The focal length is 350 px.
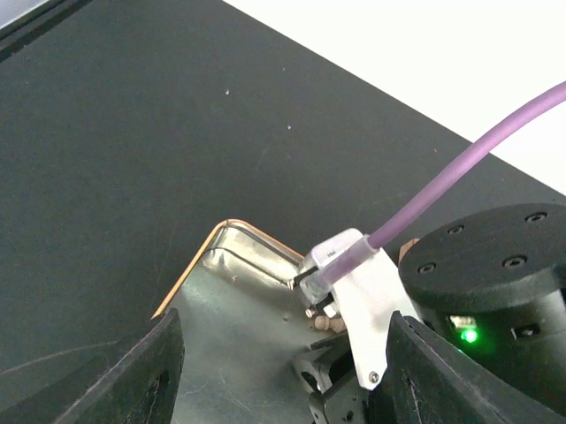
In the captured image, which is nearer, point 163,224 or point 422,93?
point 163,224

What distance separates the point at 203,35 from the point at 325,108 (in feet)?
0.62

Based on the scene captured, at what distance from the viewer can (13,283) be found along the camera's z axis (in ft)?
0.78

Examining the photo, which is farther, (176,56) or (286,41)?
(286,41)

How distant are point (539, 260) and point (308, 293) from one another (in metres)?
0.12

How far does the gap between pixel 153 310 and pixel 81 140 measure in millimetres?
171

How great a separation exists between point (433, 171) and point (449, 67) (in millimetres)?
180

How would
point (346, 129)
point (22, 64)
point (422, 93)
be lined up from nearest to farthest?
point (22, 64)
point (346, 129)
point (422, 93)

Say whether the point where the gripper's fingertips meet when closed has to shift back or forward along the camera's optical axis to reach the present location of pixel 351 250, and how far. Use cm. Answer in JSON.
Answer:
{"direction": "forward", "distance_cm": 7.5}

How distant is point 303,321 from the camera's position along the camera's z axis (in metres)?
0.30

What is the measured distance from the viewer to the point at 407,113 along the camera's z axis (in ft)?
1.83

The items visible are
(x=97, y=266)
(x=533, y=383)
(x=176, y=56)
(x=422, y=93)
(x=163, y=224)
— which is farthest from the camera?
(x=422, y=93)

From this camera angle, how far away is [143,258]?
280 millimetres

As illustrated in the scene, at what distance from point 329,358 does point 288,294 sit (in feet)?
0.35

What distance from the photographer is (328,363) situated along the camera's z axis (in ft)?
0.66

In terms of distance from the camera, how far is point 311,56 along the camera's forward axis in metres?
0.54

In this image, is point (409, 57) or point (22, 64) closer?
point (22, 64)

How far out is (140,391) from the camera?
0.07 m

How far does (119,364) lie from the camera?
0.06 metres

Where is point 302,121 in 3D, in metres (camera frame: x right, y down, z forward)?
(0.023, -0.119, 0.444)

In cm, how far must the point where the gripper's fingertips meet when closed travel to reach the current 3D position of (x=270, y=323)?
20.3

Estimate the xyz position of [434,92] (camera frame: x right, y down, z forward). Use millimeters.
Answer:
(252, -205, 578)

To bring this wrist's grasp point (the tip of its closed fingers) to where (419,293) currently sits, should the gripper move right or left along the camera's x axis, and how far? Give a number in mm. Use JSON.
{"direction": "right", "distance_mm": 42}

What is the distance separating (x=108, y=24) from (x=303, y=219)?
324mm

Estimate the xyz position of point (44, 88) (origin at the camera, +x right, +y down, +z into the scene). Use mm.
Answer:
(-227, -119, 325)

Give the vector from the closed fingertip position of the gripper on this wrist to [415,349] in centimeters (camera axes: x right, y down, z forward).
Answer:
(2.8, -0.3, -2.0)

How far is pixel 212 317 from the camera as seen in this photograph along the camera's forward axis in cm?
27.4
